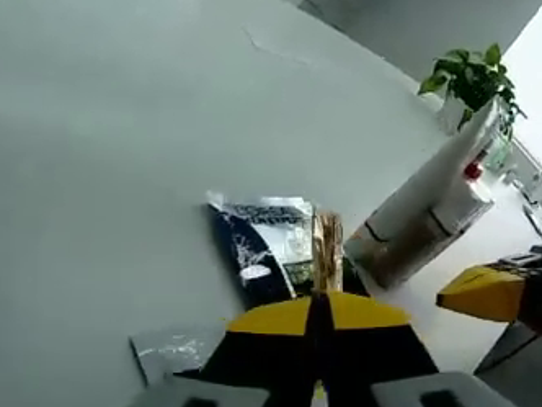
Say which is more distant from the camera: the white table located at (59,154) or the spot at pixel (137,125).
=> Between the white table located at (59,154) and the spot at pixel (137,125), the one lying at greater depth is the spot at pixel (137,125).
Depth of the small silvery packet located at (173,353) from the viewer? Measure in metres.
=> Looking through the camera, the small silvery packet located at (173,353) is about 0.168 metres away.
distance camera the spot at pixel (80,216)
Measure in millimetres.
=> Measured from the camera, the spot at pixel (80,216) is 186 millimetres away.
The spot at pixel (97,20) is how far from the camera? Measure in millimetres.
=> The camera sees the spot at pixel (97,20) at a depth of 324 millimetres.
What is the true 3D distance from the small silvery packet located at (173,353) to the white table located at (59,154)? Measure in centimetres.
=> The real-world distance between the small silvery packet located at (173,353) and the white table located at (59,154) is approximately 14.5 centimetres.
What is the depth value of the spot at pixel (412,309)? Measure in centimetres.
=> The spot at pixel (412,309) has a depth from the camera of 30.3 centimetres.
